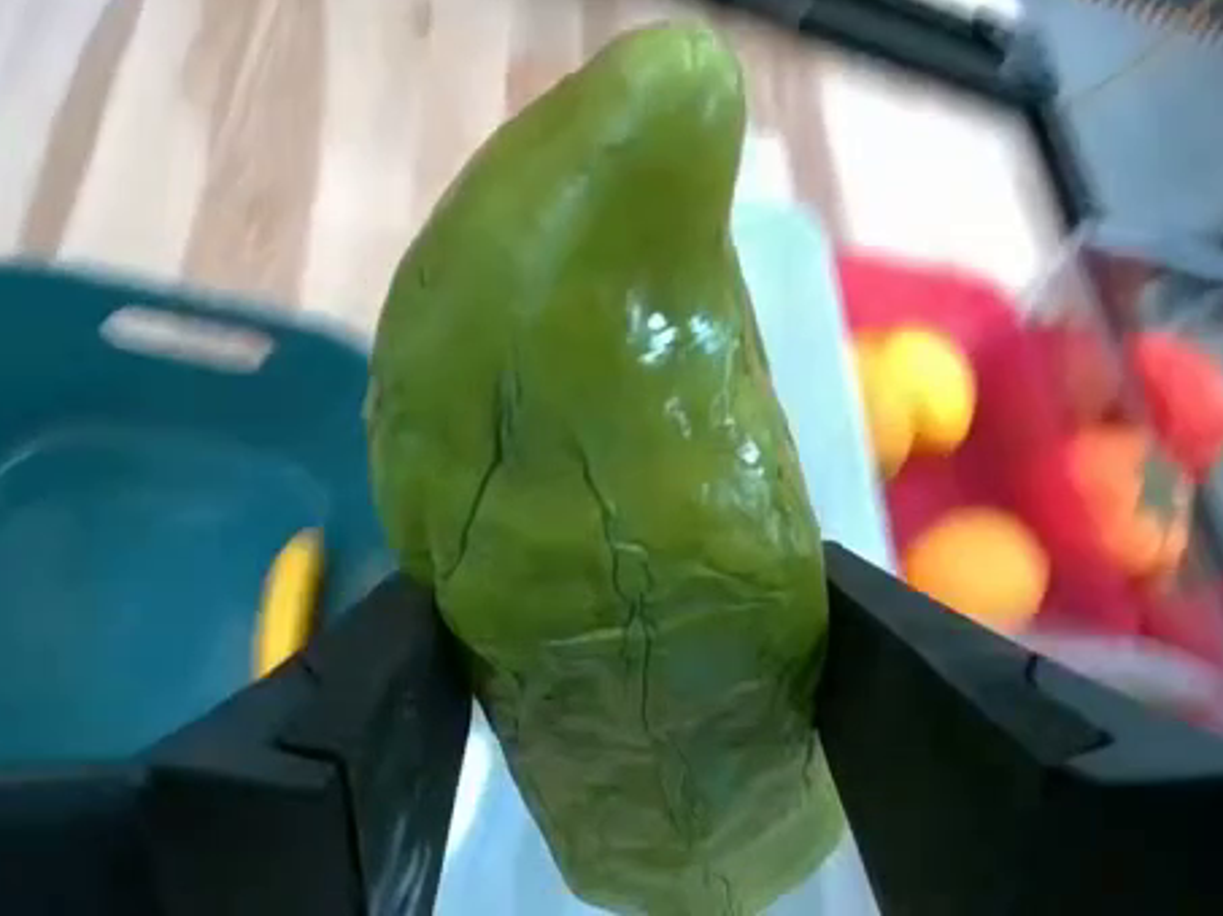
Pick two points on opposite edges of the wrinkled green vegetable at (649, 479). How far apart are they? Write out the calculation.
Physical size ≈ 4.2 cm
Edges: (384, 525), (796, 454)
Size in the image = sqrt((796 - 384)^2 + (525 - 454)^2) = 418 px
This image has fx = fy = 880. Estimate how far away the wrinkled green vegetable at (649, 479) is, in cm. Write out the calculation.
Depth = focal length * physical size / size in the image = 880 * 4.2 / 418 = 8.8 cm
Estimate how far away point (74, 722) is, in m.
0.27
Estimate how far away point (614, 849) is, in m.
0.10
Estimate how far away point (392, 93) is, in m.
0.43
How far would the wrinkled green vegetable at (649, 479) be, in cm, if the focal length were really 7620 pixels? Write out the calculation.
Depth = focal length * physical size / size in the image = 7620 * 4.2 / 418 = 76.6 cm
